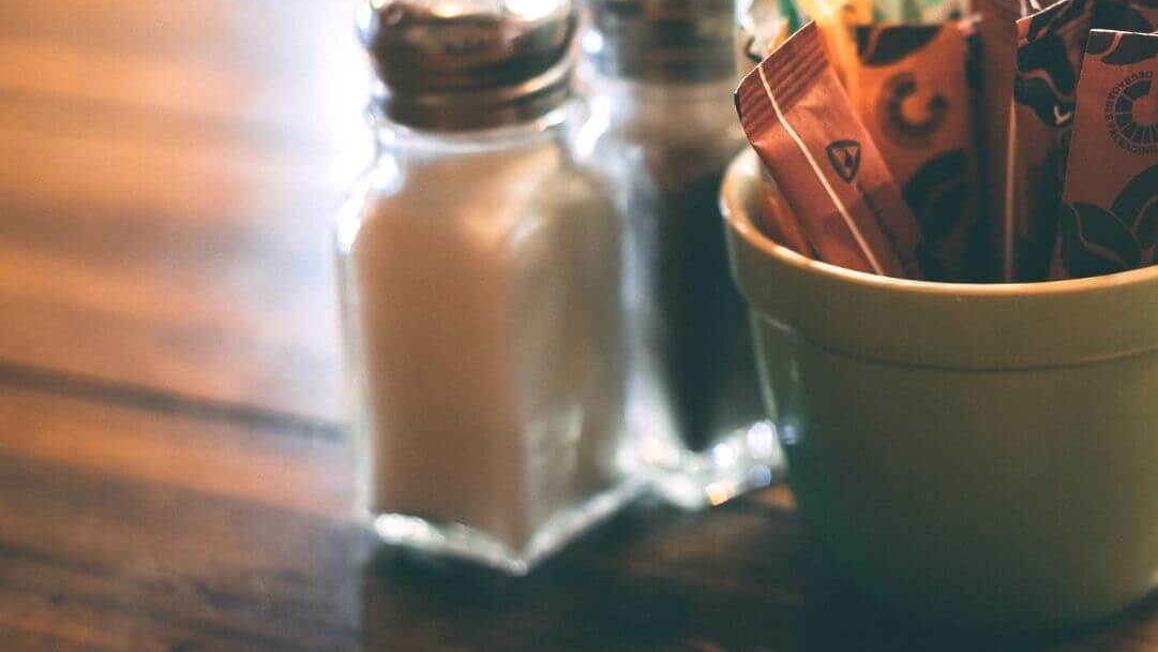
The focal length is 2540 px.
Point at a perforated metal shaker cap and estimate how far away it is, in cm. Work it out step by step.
Pixel: (469, 42)
Opposite edges: (371, 55), (573, 30)
Span in the image = √((573 - 371)² + (55 - 30)²) = 204 px
True span ≈ 3.4 cm
Distance from the camera = focal length × true span / span in the image = 2540 × 3.4 / 204 = 42.3 cm
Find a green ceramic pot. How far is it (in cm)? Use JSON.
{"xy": [1005, 417], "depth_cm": 40.0}
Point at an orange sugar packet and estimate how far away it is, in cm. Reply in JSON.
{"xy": [1026, 120], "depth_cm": 40.6}
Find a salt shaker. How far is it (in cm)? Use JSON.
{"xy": [478, 272], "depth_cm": 43.2}
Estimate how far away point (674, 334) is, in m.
0.462
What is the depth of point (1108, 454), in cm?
40.6
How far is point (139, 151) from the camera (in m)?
0.622
